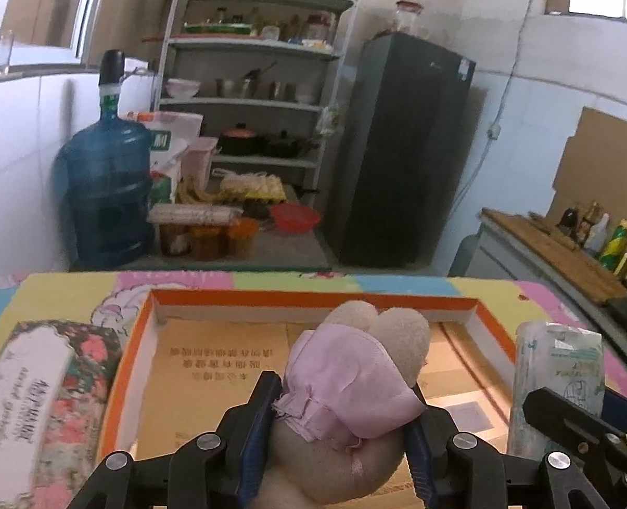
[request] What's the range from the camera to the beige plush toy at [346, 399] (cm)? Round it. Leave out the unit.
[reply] 8
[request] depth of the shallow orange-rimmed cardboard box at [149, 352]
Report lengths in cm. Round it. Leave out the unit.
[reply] 20
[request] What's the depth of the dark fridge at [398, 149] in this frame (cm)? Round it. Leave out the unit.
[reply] 174
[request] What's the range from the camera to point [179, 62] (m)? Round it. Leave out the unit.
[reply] 1.65
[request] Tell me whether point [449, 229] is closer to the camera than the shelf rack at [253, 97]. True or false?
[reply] false
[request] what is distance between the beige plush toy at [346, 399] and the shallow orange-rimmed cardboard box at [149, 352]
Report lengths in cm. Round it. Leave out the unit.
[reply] 18
